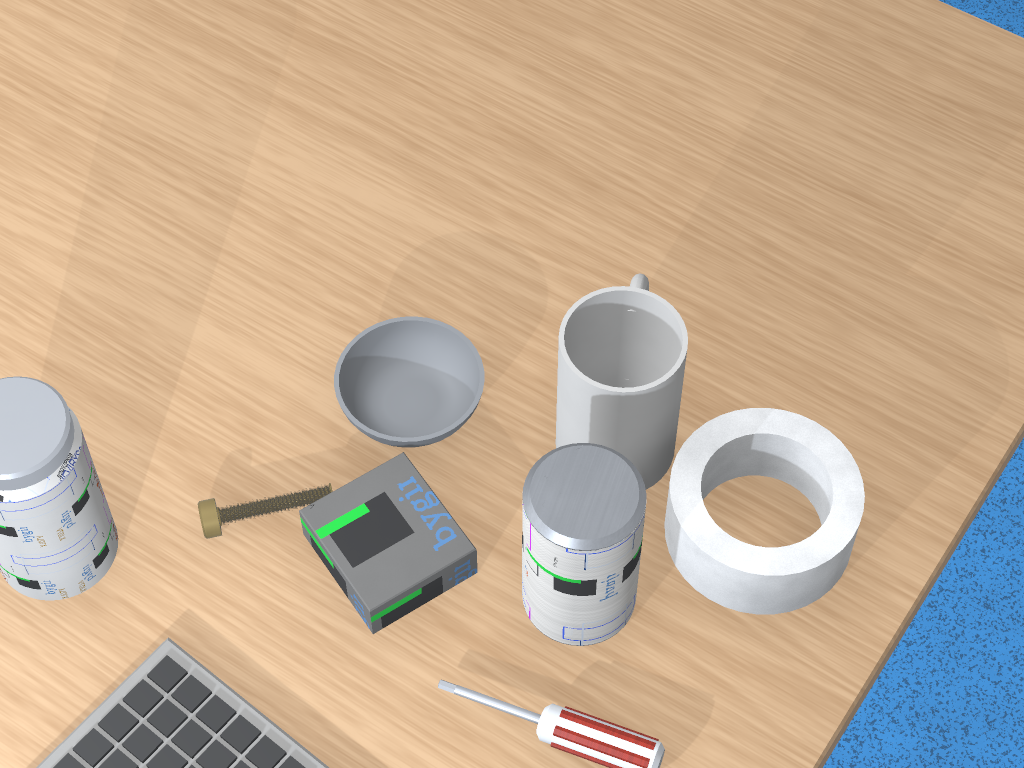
How much distance separates the camera from the can seen at <581, 542>? Answer: It's roughly 101.8 cm from the lens.
What is the distance between the camera and the screwdriver seen at <579, 733>? Answer: 106.6 cm, roughly.
So how far away from us is the box seen at <388, 542> in this picture? Answer: That's 112.2 cm.
Straight-line distance, the spot at pixel <26, 753> to the box seen at <388, 542>? Answer: 23.2 cm or so.
Could you estimate how far the bolt seen at <253, 508> is from the camera? Answer: 115.2 cm or so.
